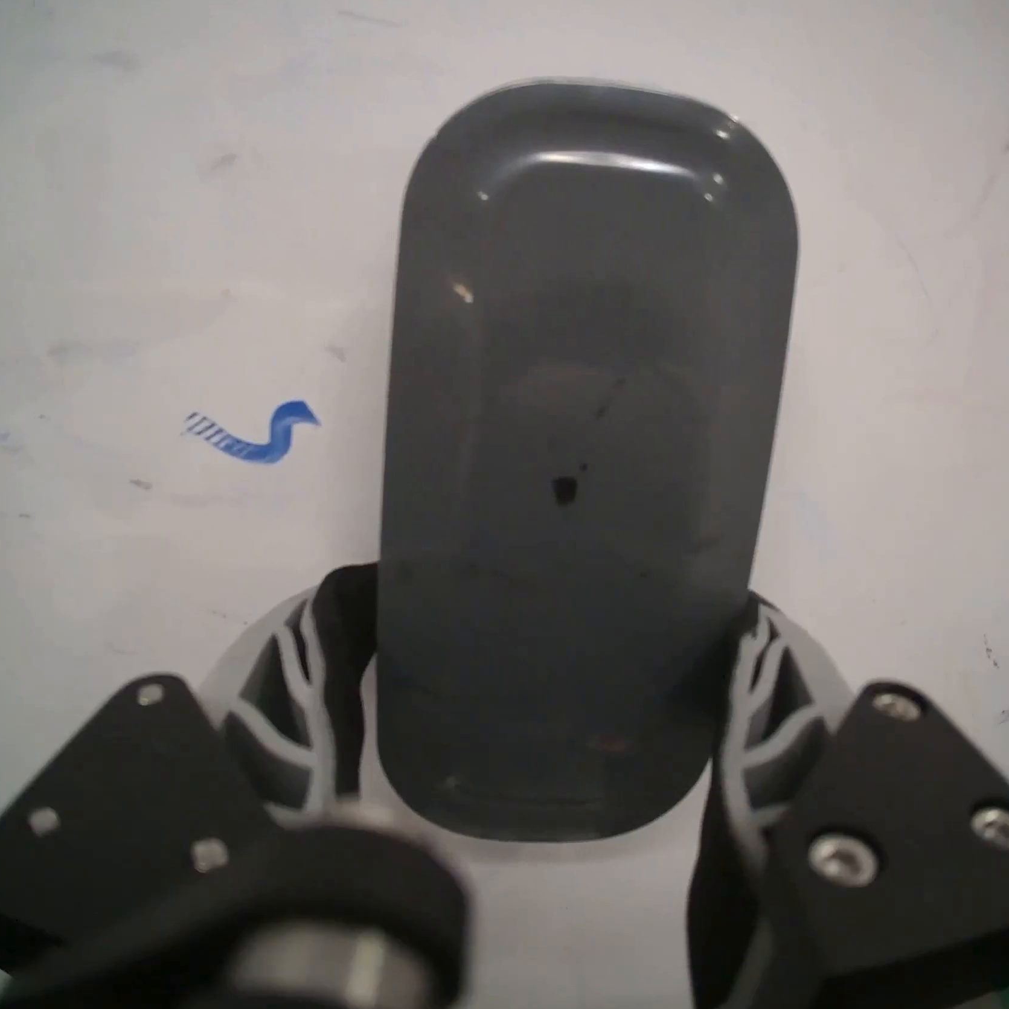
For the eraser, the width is 6.3 cm.
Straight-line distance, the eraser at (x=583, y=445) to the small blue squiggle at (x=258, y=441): 5.7 cm.
